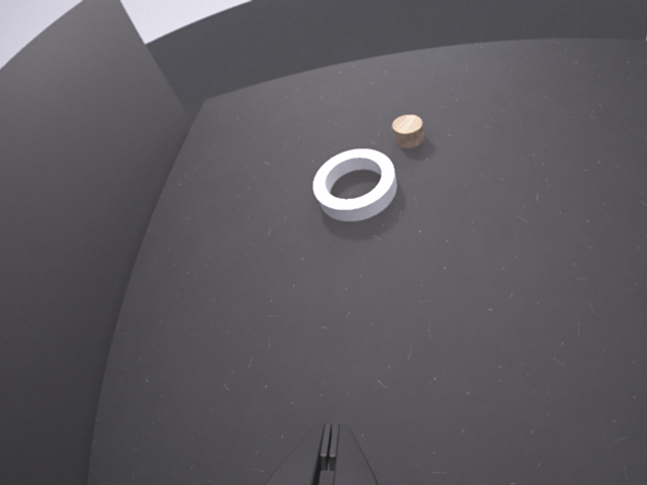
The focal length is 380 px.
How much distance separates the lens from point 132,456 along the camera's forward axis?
1.201ft

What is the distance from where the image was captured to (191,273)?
1.635ft

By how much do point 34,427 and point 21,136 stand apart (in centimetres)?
40.2

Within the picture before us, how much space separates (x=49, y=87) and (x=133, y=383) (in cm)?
46.4

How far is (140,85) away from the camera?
2.220ft

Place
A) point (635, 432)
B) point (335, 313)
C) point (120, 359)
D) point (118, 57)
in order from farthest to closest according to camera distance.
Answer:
point (118, 57) → point (120, 359) → point (335, 313) → point (635, 432)

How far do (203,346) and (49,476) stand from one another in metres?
0.325

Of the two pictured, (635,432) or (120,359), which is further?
(120,359)

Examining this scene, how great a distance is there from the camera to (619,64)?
0.496 meters

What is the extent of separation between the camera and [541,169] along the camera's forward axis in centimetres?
42.0

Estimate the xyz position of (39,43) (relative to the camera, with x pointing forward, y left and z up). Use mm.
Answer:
(422, 461, 309)

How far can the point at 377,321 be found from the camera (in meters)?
0.378

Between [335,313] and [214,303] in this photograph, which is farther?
[214,303]

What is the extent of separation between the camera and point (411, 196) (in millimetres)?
458

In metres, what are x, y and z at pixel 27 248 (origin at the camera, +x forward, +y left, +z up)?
(0.419, 0.420, -0.008)

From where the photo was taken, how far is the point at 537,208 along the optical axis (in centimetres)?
39.1

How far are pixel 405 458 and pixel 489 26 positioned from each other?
2.806 m
